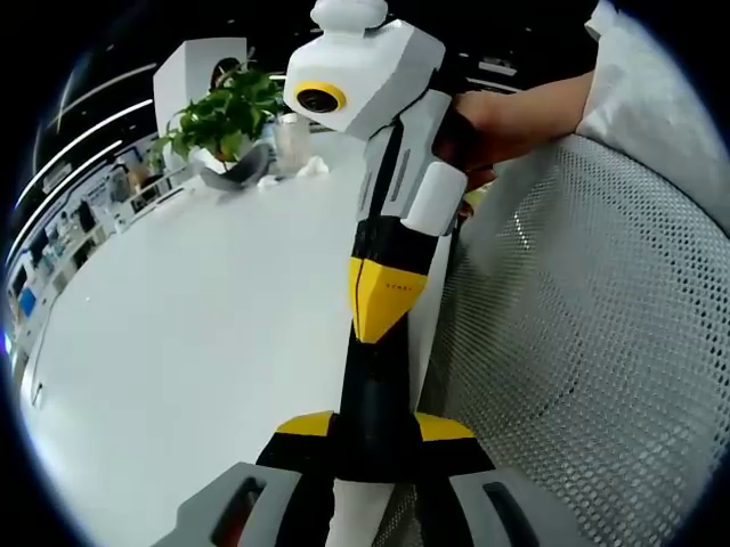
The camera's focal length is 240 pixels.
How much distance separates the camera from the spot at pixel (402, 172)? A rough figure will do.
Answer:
4 inches.
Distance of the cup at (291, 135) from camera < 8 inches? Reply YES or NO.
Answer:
NO.
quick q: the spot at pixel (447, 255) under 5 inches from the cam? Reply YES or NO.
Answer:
NO.
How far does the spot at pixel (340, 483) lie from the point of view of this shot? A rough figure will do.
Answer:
4 inches.
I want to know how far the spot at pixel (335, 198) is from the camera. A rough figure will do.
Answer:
14 inches.
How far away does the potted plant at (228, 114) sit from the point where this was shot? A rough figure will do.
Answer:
14 inches.
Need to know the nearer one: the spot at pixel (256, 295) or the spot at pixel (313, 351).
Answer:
The spot at pixel (313, 351).
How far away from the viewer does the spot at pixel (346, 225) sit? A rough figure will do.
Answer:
11 inches.
